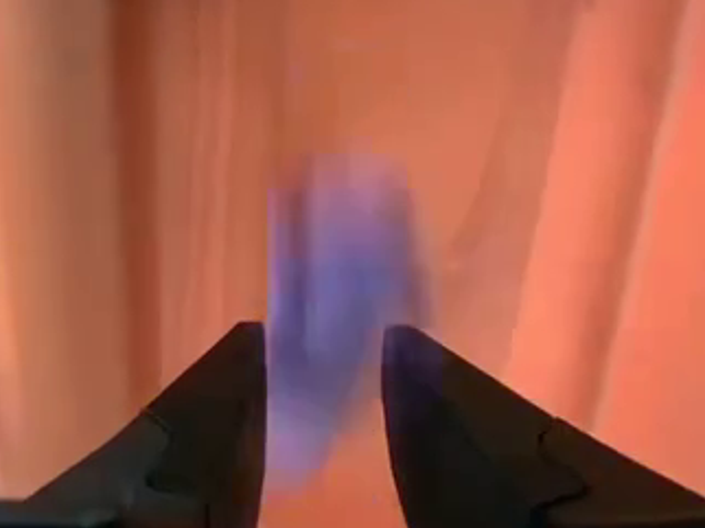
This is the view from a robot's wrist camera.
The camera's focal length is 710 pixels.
To aim the arm at the orange bin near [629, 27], jog it 6.3 cm to the right and 4.7 cm up.
The along-axis distance from the fingertips to the orange bin works out to 5.5 cm.
